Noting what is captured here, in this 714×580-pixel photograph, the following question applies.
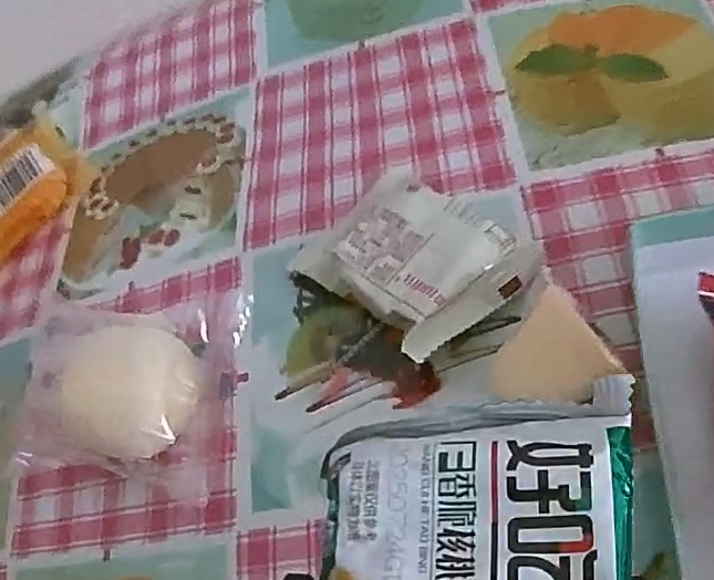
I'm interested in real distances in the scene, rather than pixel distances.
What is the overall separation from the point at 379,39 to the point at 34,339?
9.45 inches

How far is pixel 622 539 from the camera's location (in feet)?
0.295

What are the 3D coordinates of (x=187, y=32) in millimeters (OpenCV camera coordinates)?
(-112, -167, 409)

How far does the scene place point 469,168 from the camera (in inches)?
11.36

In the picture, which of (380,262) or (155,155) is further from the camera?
(155,155)

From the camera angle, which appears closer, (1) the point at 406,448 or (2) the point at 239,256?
(1) the point at 406,448

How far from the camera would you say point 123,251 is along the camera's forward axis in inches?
13.33

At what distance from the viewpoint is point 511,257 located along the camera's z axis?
0.795 ft

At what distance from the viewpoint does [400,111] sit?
0.324 metres

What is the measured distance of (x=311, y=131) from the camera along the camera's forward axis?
13.28 inches

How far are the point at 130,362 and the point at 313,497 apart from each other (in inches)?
3.35

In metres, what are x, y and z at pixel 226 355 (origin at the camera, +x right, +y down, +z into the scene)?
(-0.052, 0.025, 0.268)

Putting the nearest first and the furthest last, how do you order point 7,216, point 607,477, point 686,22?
point 607,477 → point 686,22 → point 7,216

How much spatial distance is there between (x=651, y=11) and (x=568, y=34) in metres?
0.048

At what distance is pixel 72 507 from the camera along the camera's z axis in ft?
0.868

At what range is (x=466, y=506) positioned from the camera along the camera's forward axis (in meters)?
0.098

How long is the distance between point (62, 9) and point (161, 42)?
0.115 meters

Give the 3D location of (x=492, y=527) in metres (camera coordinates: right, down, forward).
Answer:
(0.020, 0.035, 0.095)

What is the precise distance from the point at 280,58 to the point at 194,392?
0.696ft

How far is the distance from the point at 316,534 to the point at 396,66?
0.235 metres

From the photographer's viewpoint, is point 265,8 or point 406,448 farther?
point 265,8

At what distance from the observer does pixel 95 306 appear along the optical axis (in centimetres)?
32.4

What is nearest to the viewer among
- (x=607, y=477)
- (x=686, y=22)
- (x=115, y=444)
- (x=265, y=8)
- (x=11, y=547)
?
(x=607, y=477)
